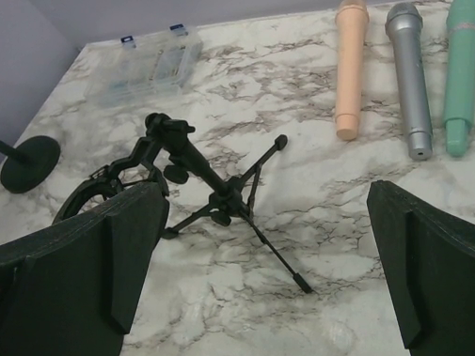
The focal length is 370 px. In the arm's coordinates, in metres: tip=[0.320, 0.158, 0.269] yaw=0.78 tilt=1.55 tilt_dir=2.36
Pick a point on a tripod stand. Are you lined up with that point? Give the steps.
Tripod stand: at (166, 133)
Going straight down, the gripper lands at: (363, 327)
Offset right in the picture ≈ -0.109 m
Offset up in the picture ≈ 0.110 m
Picture right, in the arm's axes = (cos(yaw), sin(yaw)) = (cos(0.78), sin(0.78)) = (0.711, 0.703)
Picture up, in the arm's axes = (-sin(yaw), cos(yaw)) = (-0.703, 0.711)
Move = offset right × picture right + offset up × picture up = -0.109 × (0.711, 0.703) + 0.110 × (-0.703, 0.711) = (-0.155, 0.002) m
Goal = tip + move = (0.320, 0.158) + (-0.155, 0.002) = (0.165, 0.160) m
Length of the move = √((-0.155)² + 0.002²) = 0.155 m
Lined up (within 0.02 m)? 0.155 ≥ 0.02, so no
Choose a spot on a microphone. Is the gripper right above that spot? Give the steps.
Microphone: at (404, 23)
Going straight down, the gripper lands at: (363, 327)
Offset right in the picture ≈ 0.113 m
Offset up in the picture ≈ 0.346 m
Picture right, in the arm's axes = (cos(yaw), sin(yaw)) = (cos(0.78), sin(0.78)) = (0.711, 0.703)
Picture up, in the arm's axes = (-sin(yaw), cos(yaw)) = (-0.703, 0.711)
Move = offset right × picture right + offset up × picture up = 0.113 × (0.711, 0.703) + 0.346 × (-0.703, 0.711) = (-0.163, 0.325) m
Goal = tip + move = (0.320, 0.158) + (-0.163, 0.325) = (0.157, 0.483) m
Length of the move = √((-0.163)² + 0.325²) = 0.364 m
Lined up (within 0.02 m)? 0.364 ≥ 0.02, so no
